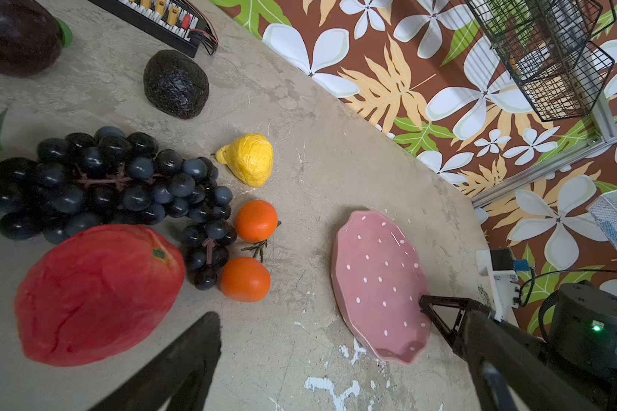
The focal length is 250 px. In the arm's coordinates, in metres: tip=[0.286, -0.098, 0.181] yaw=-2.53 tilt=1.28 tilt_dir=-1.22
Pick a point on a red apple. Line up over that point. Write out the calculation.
Red apple: at (94, 294)
Going straight down, the gripper lands at: (196, 376)
Error right in the picture ≈ -0.079 m
Error up in the picture ≈ 0.022 m
Picture right, in the arm's axes = (cos(yaw), sin(yaw)) = (cos(-2.53), sin(-2.53)) = (-0.819, -0.574)
Picture up, in the arm's axes = (-sin(yaw), cos(yaw)) = (0.574, -0.819)
Move = error right · picture right + error up · picture up = -0.079 · (-0.819, -0.574) + 0.022 · (0.574, -0.819) = (0.077, 0.027) m
Target = tip + move = (0.286, -0.098) + (0.077, 0.027) = (0.363, -0.071) m
Length of the move = √(0.077² + 0.027²) = 0.082 m
Lined up to begin with (within 0.02 m)? 0.082 ≥ 0.02, so no
